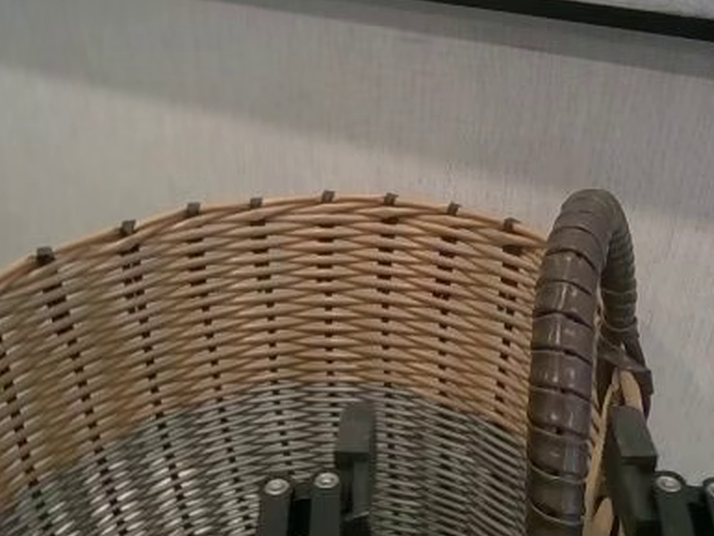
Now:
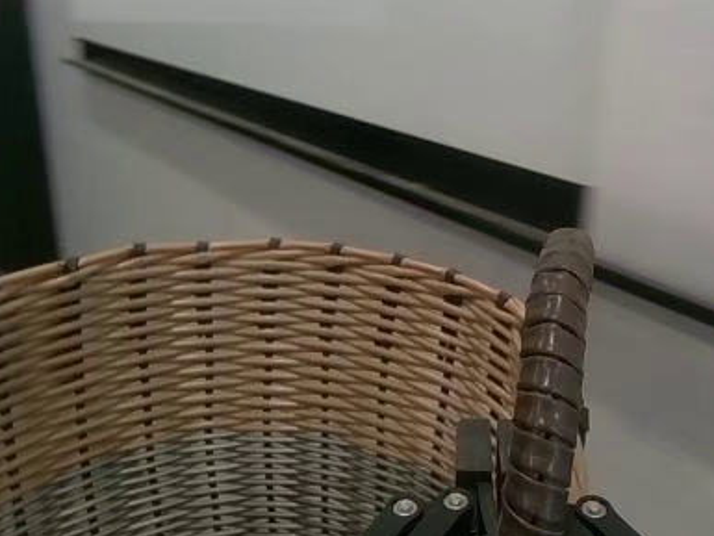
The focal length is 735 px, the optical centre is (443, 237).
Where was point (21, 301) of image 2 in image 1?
moved
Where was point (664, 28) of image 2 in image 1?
out of view
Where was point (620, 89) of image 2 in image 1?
out of view
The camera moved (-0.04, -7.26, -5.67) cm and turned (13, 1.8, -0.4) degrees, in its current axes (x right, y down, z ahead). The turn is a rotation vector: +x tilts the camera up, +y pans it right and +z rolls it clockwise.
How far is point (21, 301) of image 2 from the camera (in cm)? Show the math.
Match in image 1: it moved, so can't triangulate
Depth ≈ 34.8 cm
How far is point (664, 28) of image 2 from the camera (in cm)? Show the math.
Match in image 1: out of view, so can't triangulate
Depth ≈ 39.8 cm
